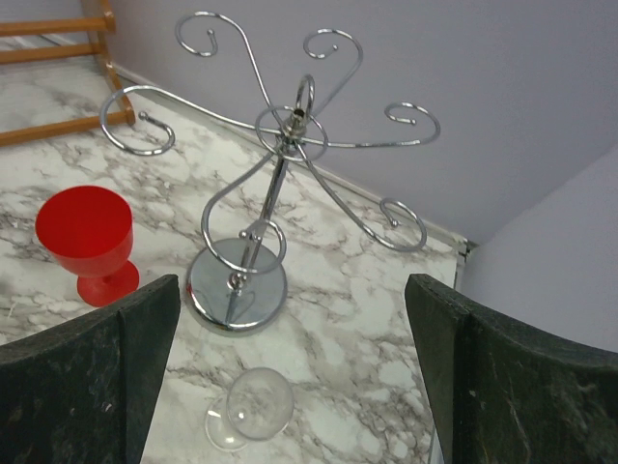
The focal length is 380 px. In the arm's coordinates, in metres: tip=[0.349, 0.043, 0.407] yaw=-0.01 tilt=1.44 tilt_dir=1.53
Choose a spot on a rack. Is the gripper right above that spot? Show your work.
Rack: at (237, 282)
Going straight down, the gripper lands at: (214, 410)
Gap right in the picture ≈ 0.009 m
Gap up in the picture ≈ 0.159 m
Picture right, in the arm's axes = (cos(yaw), sin(yaw)) = (cos(-0.01), sin(-0.01)) = (1.000, -0.010)
Picture up, in the arm's axes = (-sin(yaw), cos(yaw)) = (0.010, 1.000)
Move = gap right × picture right + gap up × picture up = 0.009 × (1.000, -0.010) + 0.159 × (0.010, 1.000) = (0.011, 0.159) m
Target = tip + move = (0.349, 0.043) + (0.011, 0.159) = (0.360, 0.202) m
Length of the move = √(0.011² + 0.159²) = 0.159 m
Lined up (within 0.02 m)? 0.159 ≥ 0.02, so no
